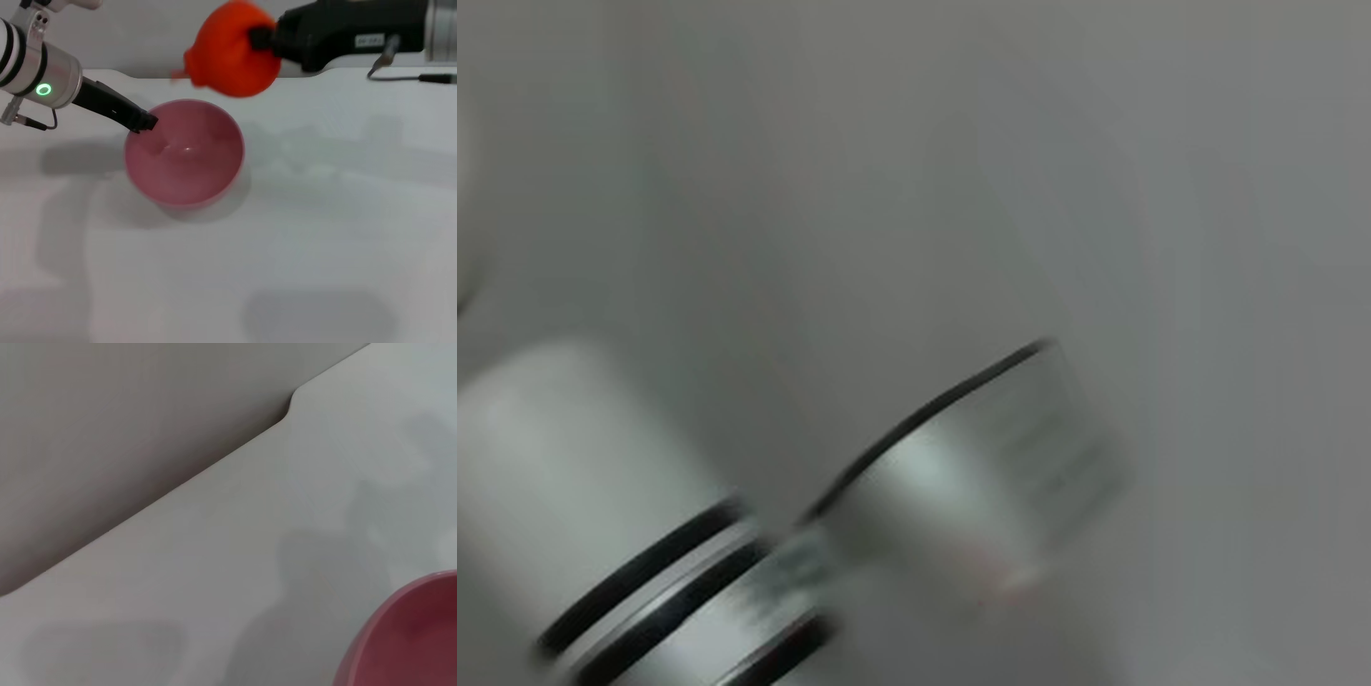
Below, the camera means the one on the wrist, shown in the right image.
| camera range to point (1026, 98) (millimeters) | 861 |
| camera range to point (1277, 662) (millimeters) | 788 |
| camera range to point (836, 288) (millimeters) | 1134 |
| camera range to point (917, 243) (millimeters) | 1013 |
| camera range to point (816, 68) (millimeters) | 1070 |
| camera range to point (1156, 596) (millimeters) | 877 |
